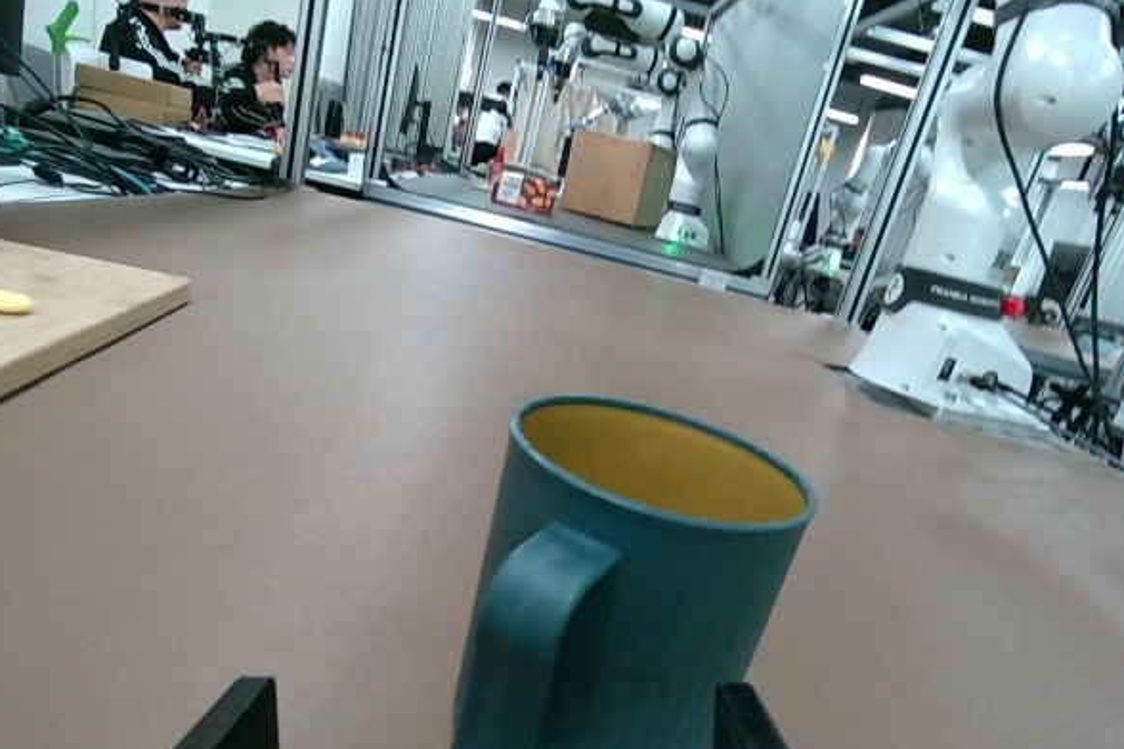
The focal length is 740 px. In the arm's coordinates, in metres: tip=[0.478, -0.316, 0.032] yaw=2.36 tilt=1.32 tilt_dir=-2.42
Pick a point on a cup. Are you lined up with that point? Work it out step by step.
Cup: at (627, 618)
Spot straight below the gripper: (498, 695)
Error right in the image ≈ 0.023 m
Error up in the image ≈ 0.000 m
Image right, in the arm's axes = (cos(yaw), sin(yaw)) = (cos(2.36), sin(2.36)) = (-0.710, 0.704)
Image up, in the arm's axes = (-sin(yaw), cos(yaw)) = (-0.704, -0.710)
Move = error right × image right + error up × image up = 0.023 × (-0.710, 0.704) + 0.000 × (-0.704, -0.710) = (-0.016, 0.016) m
New position = tip + move = (0.478, -0.316) + (-0.016, 0.016) = (0.462, -0.300) m
Distance to move = √((-0.016)² + 0.016²) = 0.023 m
Lined up (within 0.02 m)? 0.023 ≥ 0.02, so no
